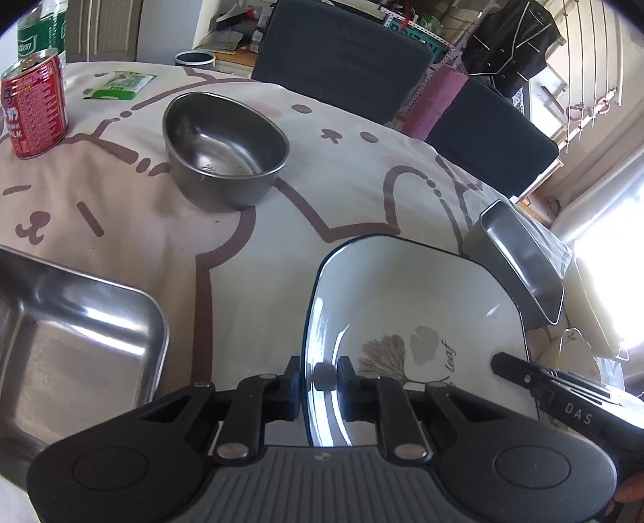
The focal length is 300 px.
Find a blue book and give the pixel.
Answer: Can't see any blue book.
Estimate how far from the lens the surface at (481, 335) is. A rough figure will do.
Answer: Around 20 cm.
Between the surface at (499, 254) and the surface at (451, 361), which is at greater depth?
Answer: The surface at (499, 254).
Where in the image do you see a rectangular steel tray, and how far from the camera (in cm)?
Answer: (73, 334), 13 cm
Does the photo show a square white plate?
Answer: Yes.
